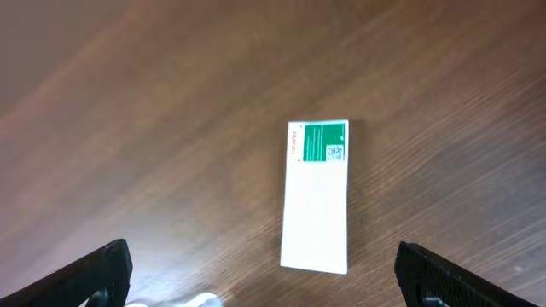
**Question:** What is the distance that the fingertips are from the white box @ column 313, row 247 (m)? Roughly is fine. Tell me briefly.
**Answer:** 0.13 m, roughly.

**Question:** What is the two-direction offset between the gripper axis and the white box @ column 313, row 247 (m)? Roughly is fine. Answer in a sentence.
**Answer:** Shift 0.03 m right and 0.08 m down.

